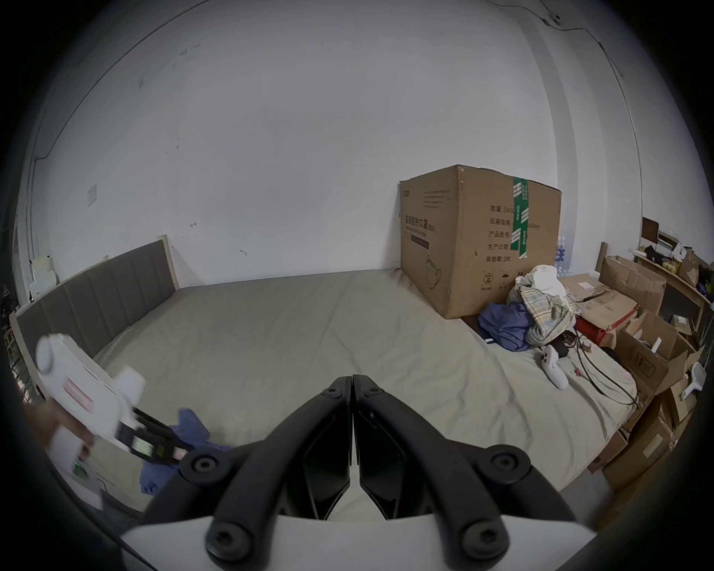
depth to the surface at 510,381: 15in
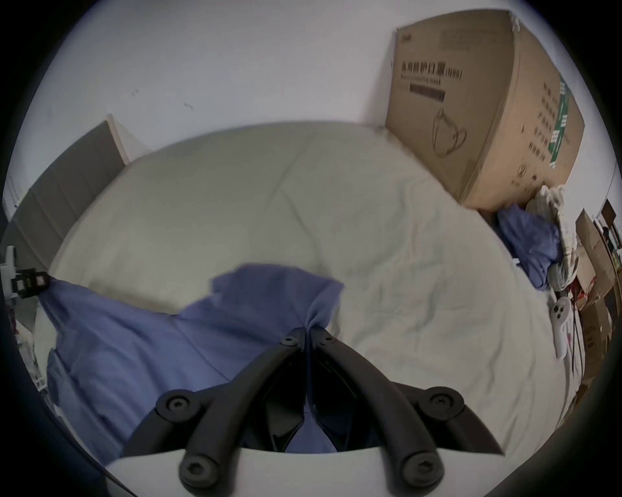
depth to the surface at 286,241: 9in
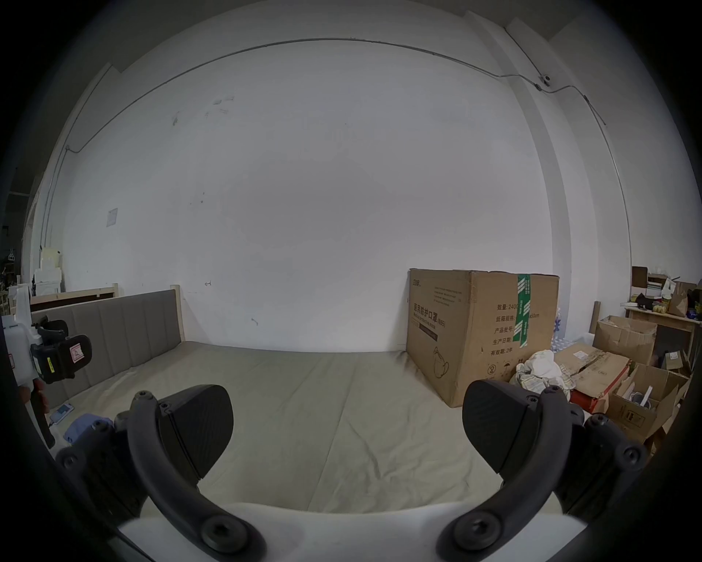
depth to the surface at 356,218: 46in
